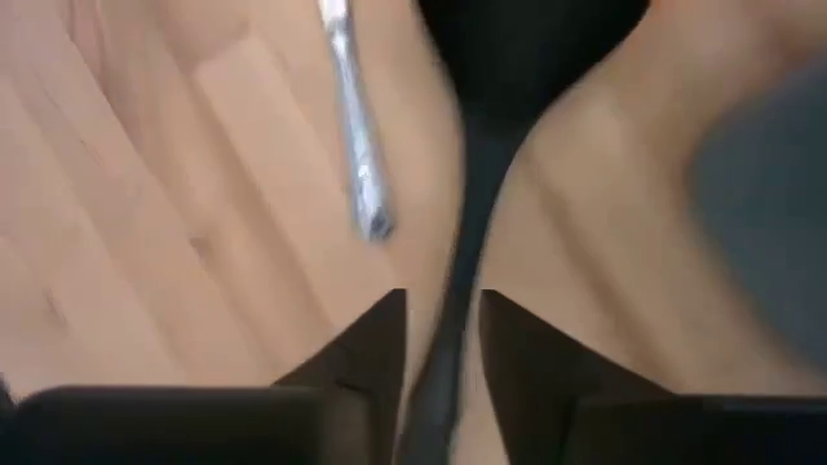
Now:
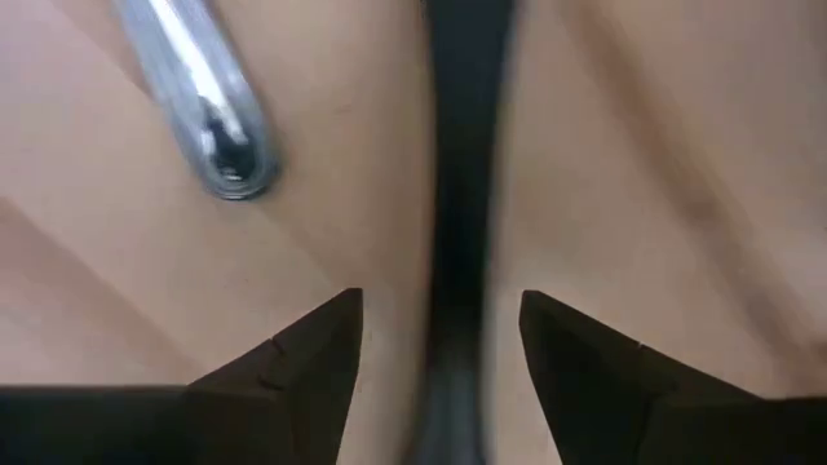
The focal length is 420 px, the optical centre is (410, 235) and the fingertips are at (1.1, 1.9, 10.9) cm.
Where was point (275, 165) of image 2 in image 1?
[391, 227]
